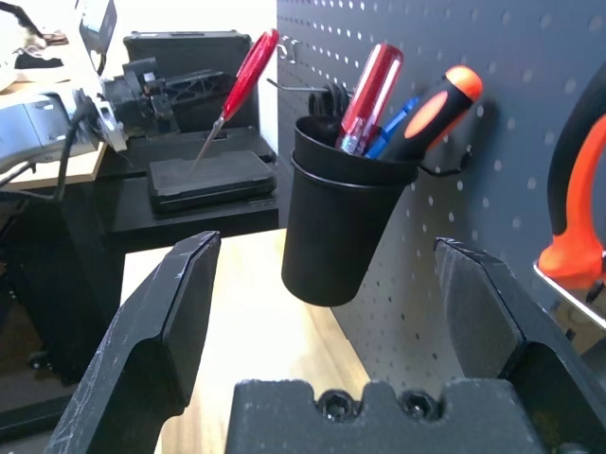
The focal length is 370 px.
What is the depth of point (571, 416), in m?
0.07
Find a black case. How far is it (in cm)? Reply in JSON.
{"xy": [234, 175], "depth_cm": 100.1}
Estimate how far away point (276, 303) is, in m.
0.54
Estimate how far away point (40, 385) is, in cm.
103.3
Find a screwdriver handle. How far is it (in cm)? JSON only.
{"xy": [442, 106], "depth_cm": 20.4}
